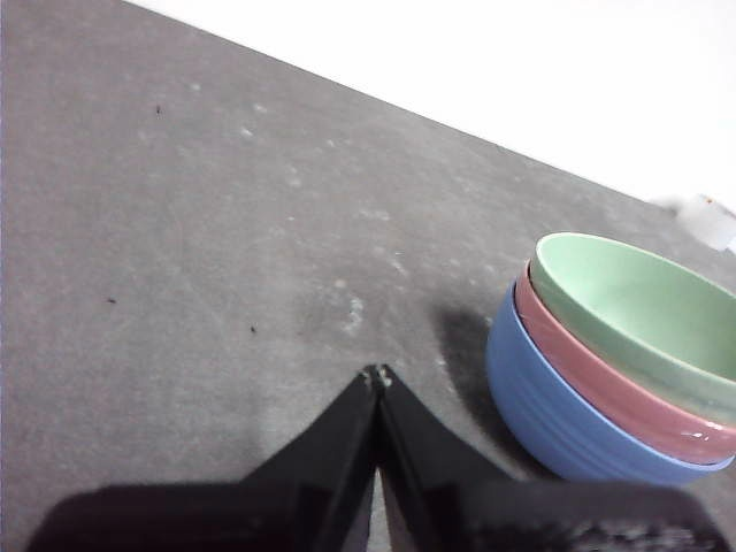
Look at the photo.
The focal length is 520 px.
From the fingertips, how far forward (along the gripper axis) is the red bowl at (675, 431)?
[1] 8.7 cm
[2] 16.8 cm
1
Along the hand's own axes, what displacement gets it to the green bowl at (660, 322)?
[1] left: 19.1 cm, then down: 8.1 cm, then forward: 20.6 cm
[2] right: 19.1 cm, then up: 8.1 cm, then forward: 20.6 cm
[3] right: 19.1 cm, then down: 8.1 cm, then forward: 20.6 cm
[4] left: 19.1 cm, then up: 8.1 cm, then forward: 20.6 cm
3
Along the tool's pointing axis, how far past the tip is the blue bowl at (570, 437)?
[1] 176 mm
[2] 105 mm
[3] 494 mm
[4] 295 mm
2
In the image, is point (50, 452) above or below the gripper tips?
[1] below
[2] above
1
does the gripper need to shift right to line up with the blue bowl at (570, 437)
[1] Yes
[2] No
1
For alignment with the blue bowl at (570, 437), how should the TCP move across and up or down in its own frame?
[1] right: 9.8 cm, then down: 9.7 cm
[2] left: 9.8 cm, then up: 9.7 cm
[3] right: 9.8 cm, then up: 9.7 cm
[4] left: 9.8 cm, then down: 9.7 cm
1
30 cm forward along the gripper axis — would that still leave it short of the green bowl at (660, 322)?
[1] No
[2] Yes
1
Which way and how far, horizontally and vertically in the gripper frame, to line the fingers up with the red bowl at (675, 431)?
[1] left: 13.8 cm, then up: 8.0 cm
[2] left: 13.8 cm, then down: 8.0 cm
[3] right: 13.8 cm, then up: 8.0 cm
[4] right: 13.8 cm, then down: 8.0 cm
4
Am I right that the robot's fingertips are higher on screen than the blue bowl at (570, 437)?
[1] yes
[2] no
1
